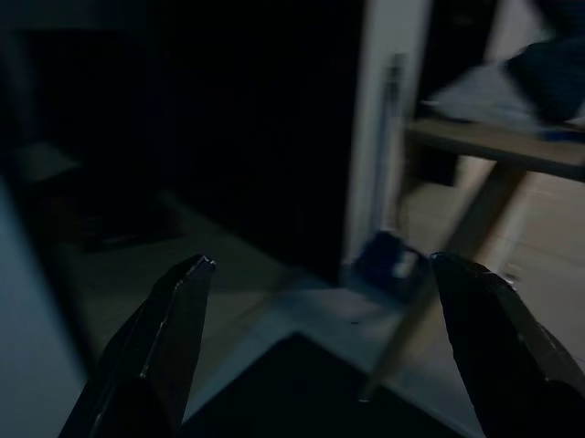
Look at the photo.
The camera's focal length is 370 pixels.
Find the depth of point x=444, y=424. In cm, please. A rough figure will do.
~92 centimeters

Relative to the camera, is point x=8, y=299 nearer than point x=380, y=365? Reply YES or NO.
YES

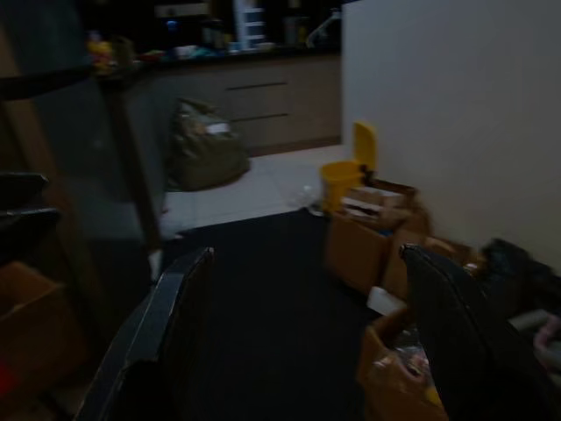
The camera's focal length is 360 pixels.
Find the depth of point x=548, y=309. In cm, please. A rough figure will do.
~70 centimeters

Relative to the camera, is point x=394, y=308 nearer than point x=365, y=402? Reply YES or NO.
NO

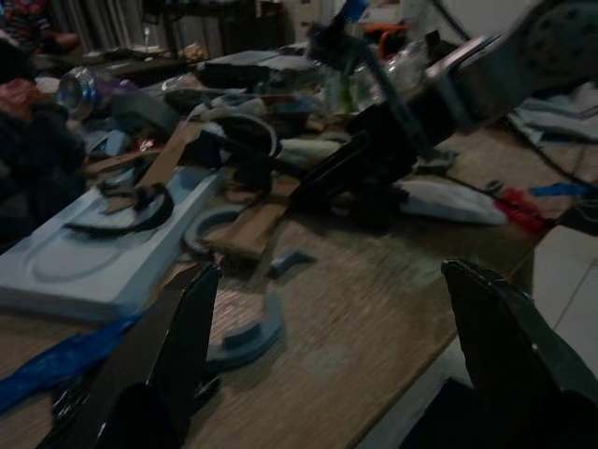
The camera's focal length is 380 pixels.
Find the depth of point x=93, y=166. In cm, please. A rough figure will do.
~35 centimeters

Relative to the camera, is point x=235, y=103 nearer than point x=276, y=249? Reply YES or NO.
NO

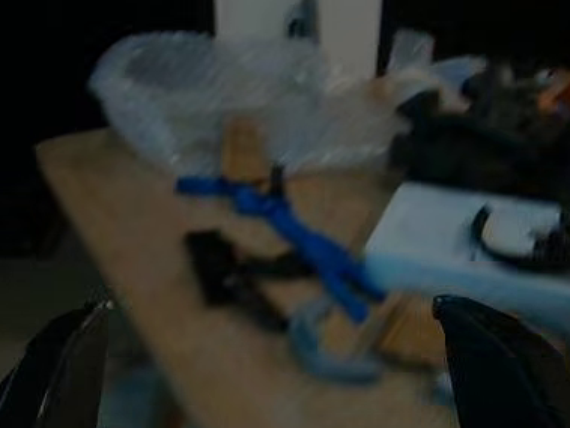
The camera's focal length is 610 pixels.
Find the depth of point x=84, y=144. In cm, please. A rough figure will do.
~67 centimeters

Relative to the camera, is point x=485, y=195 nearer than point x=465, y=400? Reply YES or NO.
NO

